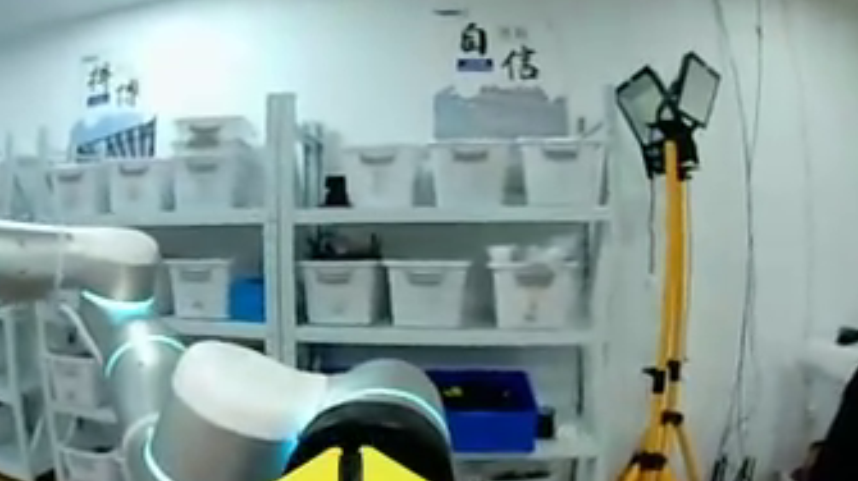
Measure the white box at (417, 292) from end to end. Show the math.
Real span: about 24.5 cm
Edge pixels: (389, 292), (461, 294)
Span in the image = sqrt((461 - 389)^2 + (294 - 292)^2) = 72 px
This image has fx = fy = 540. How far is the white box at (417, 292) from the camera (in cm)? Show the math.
Depth = focal length * real span / span in the image = 540 * 24.5 / 72 = 183.8 cm
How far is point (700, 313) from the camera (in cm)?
206.1
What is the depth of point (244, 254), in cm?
242.0
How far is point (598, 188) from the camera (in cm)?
172.6
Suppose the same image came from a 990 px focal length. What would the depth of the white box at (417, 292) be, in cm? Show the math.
Depth = focal length * real span / span in the image = 990 * 24.5 / 72 = 336.9 cm
